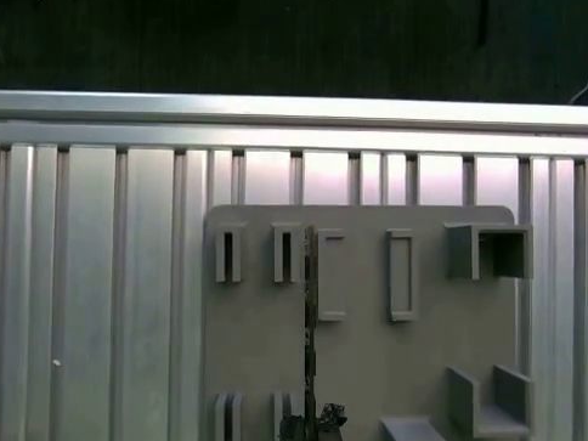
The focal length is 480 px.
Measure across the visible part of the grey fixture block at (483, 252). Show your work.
Real size ≈ 4.9 cm
Edges: (447, 252), (531, 252)
Apparent size = 531 - 447 = 84 px
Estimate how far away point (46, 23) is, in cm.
110.4
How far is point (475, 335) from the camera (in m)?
0.32
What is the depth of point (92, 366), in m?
0.32
